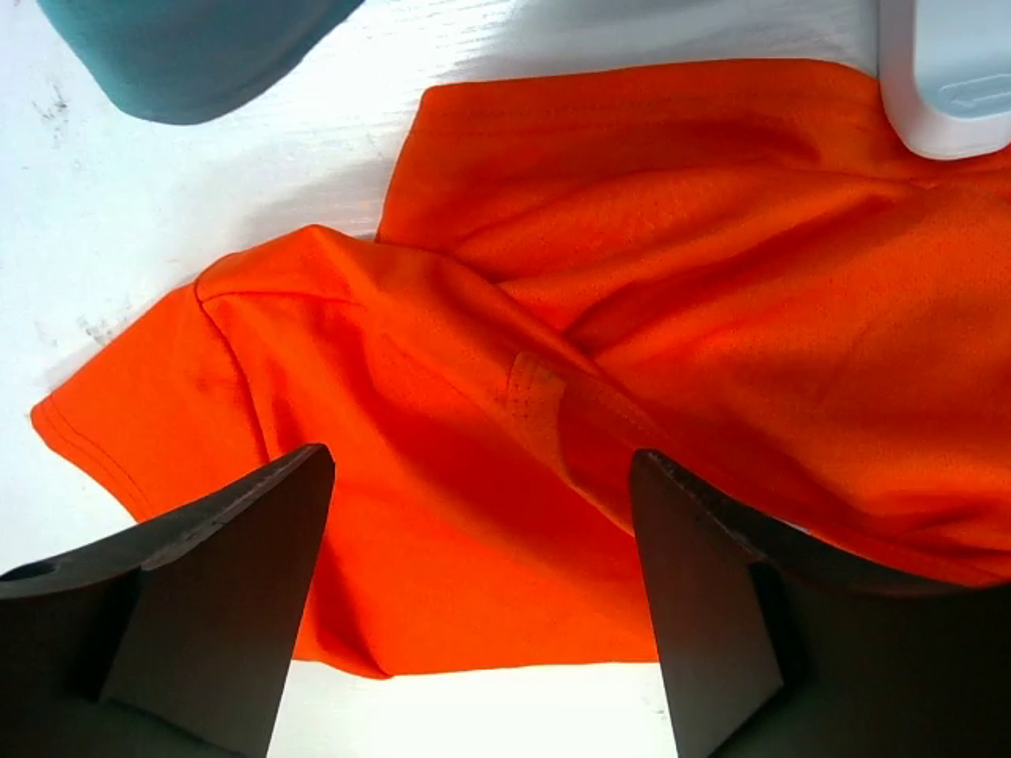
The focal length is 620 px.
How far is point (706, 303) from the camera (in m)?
0.19
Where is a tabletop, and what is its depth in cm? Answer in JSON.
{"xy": [95, 237], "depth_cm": 24.6}
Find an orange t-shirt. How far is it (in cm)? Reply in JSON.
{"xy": [664, 315], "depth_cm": 19.5}
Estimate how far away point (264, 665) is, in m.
0.11
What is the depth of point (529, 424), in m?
0.19
